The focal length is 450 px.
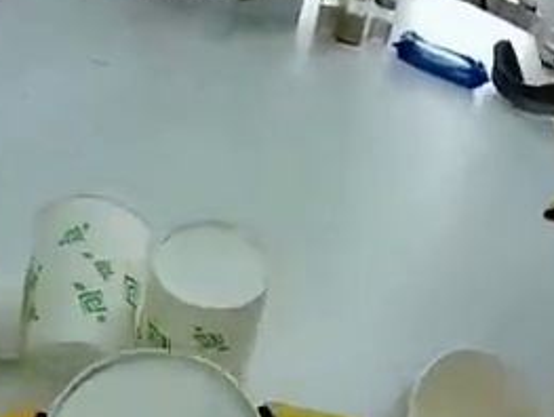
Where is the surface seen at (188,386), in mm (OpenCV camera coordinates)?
(-19, 42, 98)

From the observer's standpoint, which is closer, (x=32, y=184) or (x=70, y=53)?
(x=32, y=184)

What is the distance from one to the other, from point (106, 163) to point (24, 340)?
20.8 centimetres

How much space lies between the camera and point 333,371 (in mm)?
262

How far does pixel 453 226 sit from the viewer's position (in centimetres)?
40.3

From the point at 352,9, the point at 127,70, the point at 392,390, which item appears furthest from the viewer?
the point at 352,9

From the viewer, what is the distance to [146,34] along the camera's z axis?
61.3 cm

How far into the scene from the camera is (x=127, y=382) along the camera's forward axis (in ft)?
0.31

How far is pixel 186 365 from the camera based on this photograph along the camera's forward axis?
10.2 centimetres

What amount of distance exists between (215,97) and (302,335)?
0.30 meters

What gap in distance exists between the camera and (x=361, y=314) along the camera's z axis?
0.988 ft

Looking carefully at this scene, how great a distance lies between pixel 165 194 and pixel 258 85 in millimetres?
242

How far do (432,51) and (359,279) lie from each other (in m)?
0.56

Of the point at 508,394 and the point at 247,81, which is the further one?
the point at 247,81

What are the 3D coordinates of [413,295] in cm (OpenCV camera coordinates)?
(10.7, 6.4, 32.5)

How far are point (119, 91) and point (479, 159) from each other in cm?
44.3

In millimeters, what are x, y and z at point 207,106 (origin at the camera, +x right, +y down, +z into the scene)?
(-73, -111, 471)

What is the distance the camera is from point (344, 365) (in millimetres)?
267

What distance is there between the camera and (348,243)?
13.89 inches

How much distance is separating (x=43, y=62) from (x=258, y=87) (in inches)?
10.98

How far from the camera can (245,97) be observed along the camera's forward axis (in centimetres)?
50.2

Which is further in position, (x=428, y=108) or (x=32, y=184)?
(x=428, y=108)

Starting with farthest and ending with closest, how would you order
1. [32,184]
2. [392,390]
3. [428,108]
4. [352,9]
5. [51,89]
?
[352,9]
[428,108]
[51,89]
[32,184]
[392,390]
